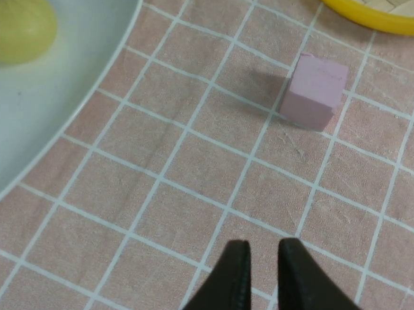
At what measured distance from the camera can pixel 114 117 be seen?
0.987ft

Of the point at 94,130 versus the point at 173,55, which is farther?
the point at 173,55

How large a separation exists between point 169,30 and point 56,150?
0.122 m

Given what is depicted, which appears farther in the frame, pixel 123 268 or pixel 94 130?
pixel 94 130

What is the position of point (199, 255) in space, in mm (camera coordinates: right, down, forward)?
(-4, 62, 266)

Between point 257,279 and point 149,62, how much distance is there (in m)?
0.172

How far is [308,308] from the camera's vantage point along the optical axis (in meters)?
0.078

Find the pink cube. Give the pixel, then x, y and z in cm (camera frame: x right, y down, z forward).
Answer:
[315, 96], at (7.0, -3.8, 27.3)

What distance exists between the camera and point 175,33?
33.0 centimetres

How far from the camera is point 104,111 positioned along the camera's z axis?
11.90 inches

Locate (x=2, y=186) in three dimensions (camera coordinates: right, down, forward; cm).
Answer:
(-11.9, 1.9, 26.3)

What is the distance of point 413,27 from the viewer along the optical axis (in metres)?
0.315

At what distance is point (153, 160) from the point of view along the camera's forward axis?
28.9cm

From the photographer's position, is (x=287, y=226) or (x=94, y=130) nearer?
(x=287, y=226)

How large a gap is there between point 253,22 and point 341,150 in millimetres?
122

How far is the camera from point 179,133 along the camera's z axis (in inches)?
11.68

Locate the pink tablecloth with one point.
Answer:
[358,196]

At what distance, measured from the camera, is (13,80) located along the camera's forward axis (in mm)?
303

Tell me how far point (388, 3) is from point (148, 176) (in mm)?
233
